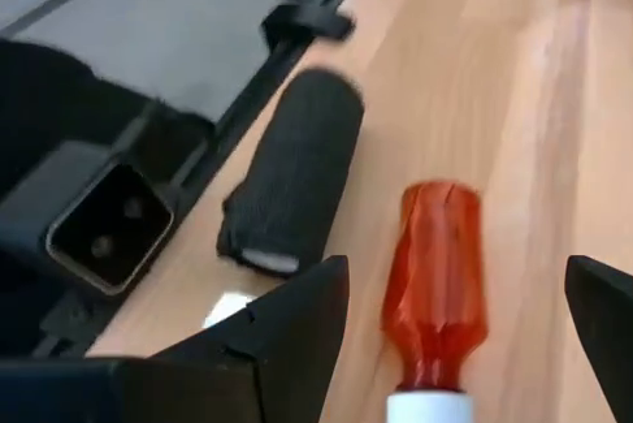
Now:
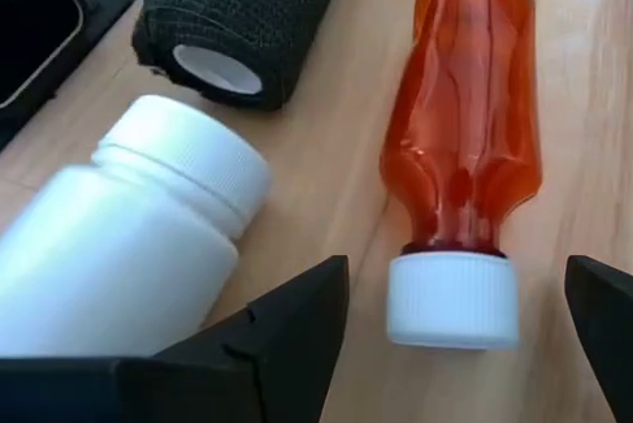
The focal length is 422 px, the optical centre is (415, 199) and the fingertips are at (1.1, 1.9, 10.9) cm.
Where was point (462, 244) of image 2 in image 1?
[435, 385]
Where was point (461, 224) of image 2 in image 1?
[433, 371]
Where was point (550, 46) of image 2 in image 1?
[497, 216]
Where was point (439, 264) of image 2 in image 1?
[421, 401]
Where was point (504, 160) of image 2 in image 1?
[460, 324]
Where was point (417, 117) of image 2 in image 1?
[403, 299]
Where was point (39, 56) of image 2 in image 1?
[145, 249]
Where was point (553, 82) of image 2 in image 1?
[499, 242]
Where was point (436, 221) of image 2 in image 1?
[417, 369]
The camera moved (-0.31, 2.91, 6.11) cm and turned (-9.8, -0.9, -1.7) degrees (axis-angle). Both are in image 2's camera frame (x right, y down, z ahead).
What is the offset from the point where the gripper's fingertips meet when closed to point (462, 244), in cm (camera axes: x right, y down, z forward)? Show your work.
Match in image 1: (435, 385)
Lens distortion: small
With the camera's turn undone = (435, 385) rotated by (9.8, 0.9, 1.7) degrees = (436, 305)
Parallax in y = 305 − 244 = 61 px
Pixels from centre = 305 − 199 = 106 px
Depth = (focal length × move down − pixels from centre × move ahead) / parallax = (422 × 2.91 − 106 × 6.11) / 61 = (1228.02 − 647.66) / 61 = 580.36 / 61 = 9.5 cm
Right of the camera = (x − centre x) × depth / focal length = (462 − 415) × 9.5 / 422 = 1.1 cm
Down from the camera = (y − centre y) × depth / focal length = (244 − 199) × 9.5 / 422 = 1.0 cm
Offset = (right, down, depth) − fingertips = (1.1, 1.0, 9.5) − (1.1, 1.9, 10.9) = (0.0, -0.9, -1.4) cm
Would closing now pinch that exact spot? maybe
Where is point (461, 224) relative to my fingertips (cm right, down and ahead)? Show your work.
Match in image 1: (433, 371)
Lens distortion: small
With the camera's turn undone = (433, 371) rotated by (9.8, 0.9, 1.7) degrees = (435, 292)
Parallax in y = 292 − 224 = 68 px
Pixels from centre = 292 − 199 = 93 px
Depth = (focal length × move down − pixels from centre × move ahead) / parallax = (422 × 2.91 − 93 × 6.11) / 68 = (1228.02 − 568.23) / 68 = 659.79 / 68 = 9.7 cm
Right of the camera = (x − centre x) × depth / focal length = (461 − 415) × 9.7 / 422 = 1.1 cm
Down from the camera = (y − centre y) × depth / focal length = (224 − 199) × 9.7 / 422 = 0.6 cm
Offset = (right, down, depth) − fingertips = (1.1, 0.6, 9.7) − (1.1, 1.9, 10.9) = (0.0, -1.3, -1.2) cm
Would closing now pinch that exact spot? maybe
